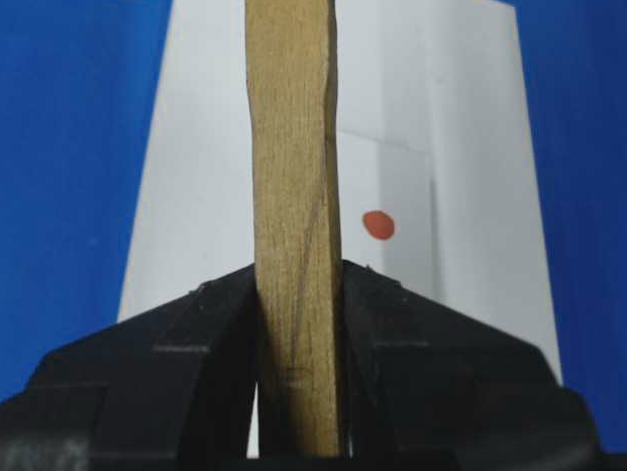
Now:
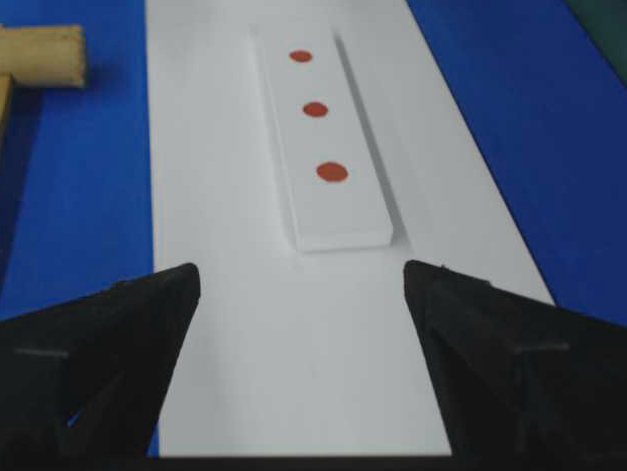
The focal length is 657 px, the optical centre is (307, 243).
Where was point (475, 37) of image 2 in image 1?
[602, 218]
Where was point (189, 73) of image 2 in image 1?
[206, 195]
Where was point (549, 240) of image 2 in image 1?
out of view
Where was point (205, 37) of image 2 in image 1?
[244, 124]
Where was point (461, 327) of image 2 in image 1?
on the gripper
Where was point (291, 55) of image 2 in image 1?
[364, 218]
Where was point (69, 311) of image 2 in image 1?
on the gripper
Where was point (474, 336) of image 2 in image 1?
on the gripper
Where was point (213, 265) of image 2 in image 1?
out of view
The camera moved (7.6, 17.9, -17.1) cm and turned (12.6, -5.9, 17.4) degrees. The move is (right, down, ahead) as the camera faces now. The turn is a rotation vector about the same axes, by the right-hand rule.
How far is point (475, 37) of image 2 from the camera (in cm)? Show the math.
Match in image 1: (602, 218)
Lens distortion: small
Corrected for the turn = (602, 218) rotated by (-12.6, 5.9, -17.4) degrees = (687, 261)
Parallax in y = 261 - 37 = 224 px
Pixels from centre = 261 - 243 = 18 px
Depth = (focal length × move down - pixels from centre × move ahead) / parallax = (657 × 17.9 - 18 × (-17.1)) / 224 = (11760.3 - (-307.8)) / 224 = 12068.1 / 224 = 53.9 cm
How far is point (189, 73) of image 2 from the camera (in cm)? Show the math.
Match in image 1: (206, 195)
Lens distortion: small
Corrected for the turn = (206, 195) rotated by (-12.6, 5.9, -17.4) degrees = (285, 360)
Parallax in y = 360 - 73 = 287 px
Pixels from centre = 360 - 243 = 117 px
Depth = (focal length × move down - pixels from centre × move ahead) / parallax = (657 × 17.9 - 117 × (-17.1)) / 287 = (11760.3 - (-2000.7)) / 287 = 13761 / 287 = 47.9 cm
